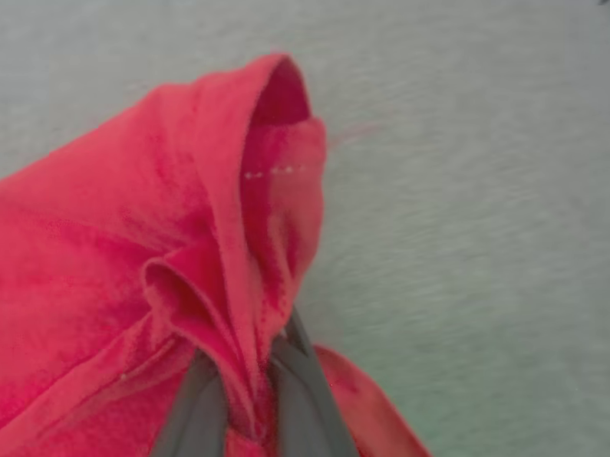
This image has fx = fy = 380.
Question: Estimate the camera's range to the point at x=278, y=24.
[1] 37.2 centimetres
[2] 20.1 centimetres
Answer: 2

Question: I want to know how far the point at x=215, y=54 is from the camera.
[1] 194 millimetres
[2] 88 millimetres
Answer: 1

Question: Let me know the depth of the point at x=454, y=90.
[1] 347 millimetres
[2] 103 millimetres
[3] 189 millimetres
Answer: 3

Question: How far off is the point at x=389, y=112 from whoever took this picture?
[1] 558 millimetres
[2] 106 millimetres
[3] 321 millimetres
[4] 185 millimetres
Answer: 4

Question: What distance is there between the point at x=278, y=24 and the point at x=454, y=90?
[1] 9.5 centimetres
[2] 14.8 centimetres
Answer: 1

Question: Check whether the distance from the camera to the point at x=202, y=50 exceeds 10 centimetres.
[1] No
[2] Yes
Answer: 2

